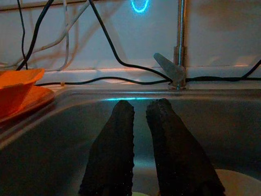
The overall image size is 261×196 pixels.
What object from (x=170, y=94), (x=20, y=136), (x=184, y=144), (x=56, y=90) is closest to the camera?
(x=184, y=144)

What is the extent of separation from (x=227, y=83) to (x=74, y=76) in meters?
0.371

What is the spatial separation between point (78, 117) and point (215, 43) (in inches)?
13.09

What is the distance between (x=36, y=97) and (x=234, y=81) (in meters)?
0.421

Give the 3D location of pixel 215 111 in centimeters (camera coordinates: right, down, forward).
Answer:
(16.2, 2.8, 31.1)

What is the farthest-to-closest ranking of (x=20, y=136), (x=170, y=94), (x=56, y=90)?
1. (x=56, y=90)
2. (x=170, y=94)
3. (x=20, y=136)

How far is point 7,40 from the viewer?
0.436 meters

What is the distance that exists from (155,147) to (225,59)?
0.373 metres

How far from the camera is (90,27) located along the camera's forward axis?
1.294 ft

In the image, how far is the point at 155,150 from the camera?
0.260 ft

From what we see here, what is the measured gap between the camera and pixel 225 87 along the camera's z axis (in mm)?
342

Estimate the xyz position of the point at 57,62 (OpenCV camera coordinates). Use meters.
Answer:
(-0.196, -0.092, 0.447)

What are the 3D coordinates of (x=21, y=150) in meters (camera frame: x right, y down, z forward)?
(-0.149, 0.074, 0.225)

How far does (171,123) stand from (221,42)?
14.22 inches

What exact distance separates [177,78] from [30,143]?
0.906 ft

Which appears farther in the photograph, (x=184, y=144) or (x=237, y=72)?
(x=237, y=72)

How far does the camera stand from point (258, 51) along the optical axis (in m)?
0.351

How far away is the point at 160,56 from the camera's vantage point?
0.311 metres

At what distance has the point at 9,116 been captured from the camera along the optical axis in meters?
0.249

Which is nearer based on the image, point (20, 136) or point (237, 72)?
point (20, 136)

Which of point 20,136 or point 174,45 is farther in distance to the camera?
point 174,45

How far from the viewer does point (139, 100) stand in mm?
335

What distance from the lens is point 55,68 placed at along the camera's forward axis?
1.493 ft
